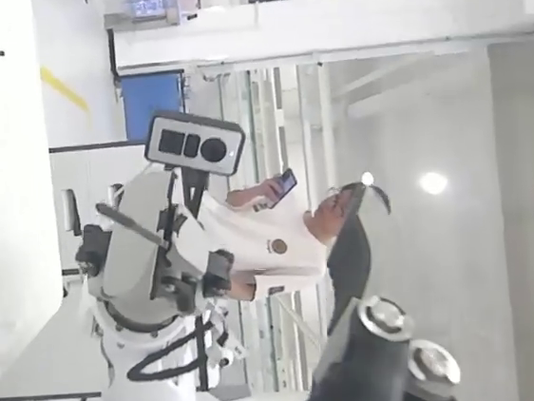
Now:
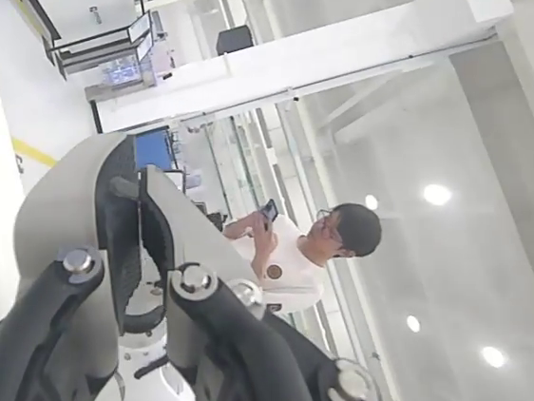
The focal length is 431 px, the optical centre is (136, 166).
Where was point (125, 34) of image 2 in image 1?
out of view
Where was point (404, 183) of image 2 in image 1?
[404, 167]
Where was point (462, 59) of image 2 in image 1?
[499, 50]
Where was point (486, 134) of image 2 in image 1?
[501, 132]
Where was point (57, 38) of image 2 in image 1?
out of view
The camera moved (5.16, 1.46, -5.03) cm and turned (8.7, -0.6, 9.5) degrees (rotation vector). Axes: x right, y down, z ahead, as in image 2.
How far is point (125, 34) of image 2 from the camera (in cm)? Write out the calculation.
Match in image 1: out of view, so can't triangulate
Estimated depth ≈ 406.8 cm
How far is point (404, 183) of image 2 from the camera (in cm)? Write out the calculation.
Match in image 1: (404, 167)
Lens distortion: small
Corrected for the turn = (404, 167) rotated by (-8.7, 0.6, -9.5) degrees = (413, 187)
Shift in x = 413 - 404 = 9 px, too small to triangulate
Estimated depth ≈ 373.0 cm
